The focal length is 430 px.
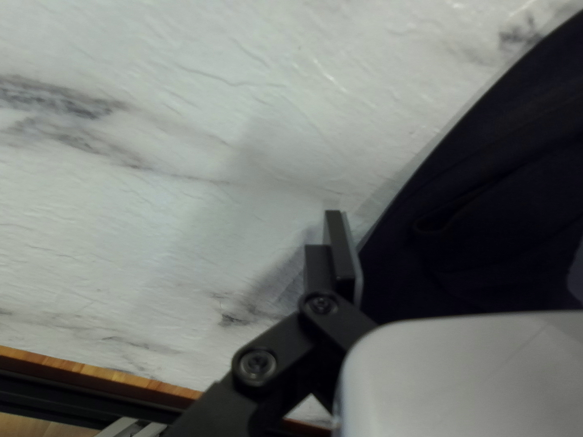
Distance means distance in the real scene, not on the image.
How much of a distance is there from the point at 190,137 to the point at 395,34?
0.081 meters

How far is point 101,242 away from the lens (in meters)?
0.183

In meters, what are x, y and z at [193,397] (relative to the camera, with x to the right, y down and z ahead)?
(-0.061, 0.112, 0.264)

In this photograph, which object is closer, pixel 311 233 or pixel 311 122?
pixel 311 122

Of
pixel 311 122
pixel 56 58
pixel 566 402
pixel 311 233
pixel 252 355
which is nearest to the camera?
pixel 566 402

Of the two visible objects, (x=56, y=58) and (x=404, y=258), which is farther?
(x=404, y=258)

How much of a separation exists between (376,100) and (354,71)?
0.048 ft

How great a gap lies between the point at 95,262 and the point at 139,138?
0.218 feet

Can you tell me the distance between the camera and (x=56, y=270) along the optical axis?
18.9cm

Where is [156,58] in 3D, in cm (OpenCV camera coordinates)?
(-4.5, -5.3, 14.1)

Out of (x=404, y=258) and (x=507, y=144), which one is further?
(x=404, y=258)

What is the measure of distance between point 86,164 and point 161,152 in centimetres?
2.9

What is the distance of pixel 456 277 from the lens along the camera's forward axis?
19.7 centimetres

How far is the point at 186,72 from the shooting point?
0.145 m

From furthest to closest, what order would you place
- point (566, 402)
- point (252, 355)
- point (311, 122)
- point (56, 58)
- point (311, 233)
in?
point (311, 233) > point (311, 122) > point (56, 58) > point (252, 355) > point (566, 402)

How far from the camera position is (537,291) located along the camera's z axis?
0.202 meters

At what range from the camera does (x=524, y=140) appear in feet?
0.544

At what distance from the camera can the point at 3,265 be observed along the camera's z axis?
0.183 m

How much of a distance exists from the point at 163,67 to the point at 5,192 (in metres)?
0.082

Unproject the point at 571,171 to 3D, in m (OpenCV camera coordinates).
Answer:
(0.111, -0.019, 0.171)

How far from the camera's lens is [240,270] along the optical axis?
20.2 centimetres

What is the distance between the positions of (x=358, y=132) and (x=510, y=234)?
8.1cm

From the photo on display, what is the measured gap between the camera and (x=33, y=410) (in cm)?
23.3
